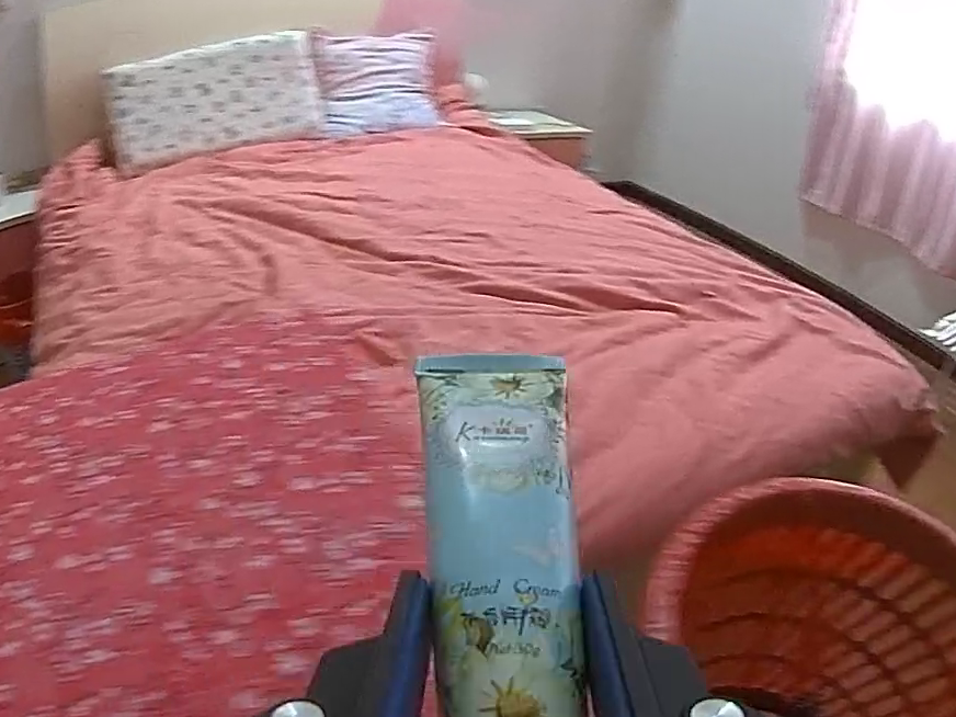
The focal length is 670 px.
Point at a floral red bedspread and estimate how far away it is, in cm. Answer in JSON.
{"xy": [16, 583], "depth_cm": 27.5}
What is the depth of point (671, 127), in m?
2.79
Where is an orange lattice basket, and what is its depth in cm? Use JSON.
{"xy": [832, 598], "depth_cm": 44.9}
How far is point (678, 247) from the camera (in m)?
1.40
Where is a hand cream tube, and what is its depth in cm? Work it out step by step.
Pixel: (503, 558)
Opposite edges: (434, 607), (579, 597)
Size in pixels = √((579 − 434)² + (607 − 597)²) = 145 px
True size ≈ 2.5 cm
Distance from the camera = focal length × true size / size in pixels = 670 × 2.5 / 145 = 11.6 cm
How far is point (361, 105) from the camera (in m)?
1.92
